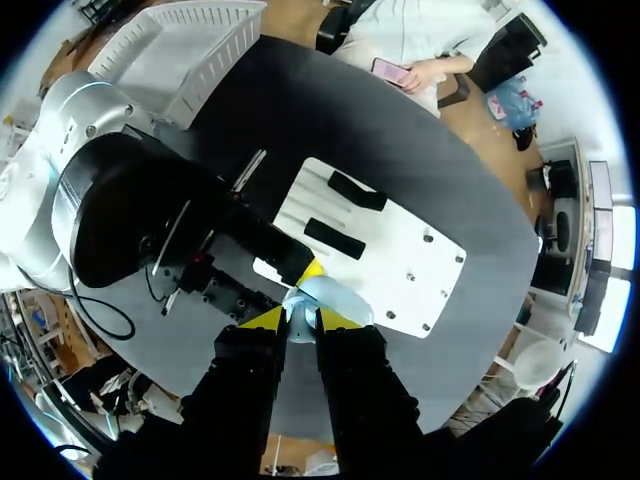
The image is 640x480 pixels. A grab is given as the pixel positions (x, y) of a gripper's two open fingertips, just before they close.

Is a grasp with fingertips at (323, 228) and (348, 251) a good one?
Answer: No

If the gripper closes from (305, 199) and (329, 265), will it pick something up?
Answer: Yes

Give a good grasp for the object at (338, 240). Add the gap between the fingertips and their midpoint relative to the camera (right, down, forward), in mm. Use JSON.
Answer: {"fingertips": [[323, 253], [338, 221]], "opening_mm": 42, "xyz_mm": [27, 5, 250]}

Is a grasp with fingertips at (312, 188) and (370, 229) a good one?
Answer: No

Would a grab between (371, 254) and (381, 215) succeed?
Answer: No

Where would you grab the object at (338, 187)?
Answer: [[344, 209], [358, 178]]

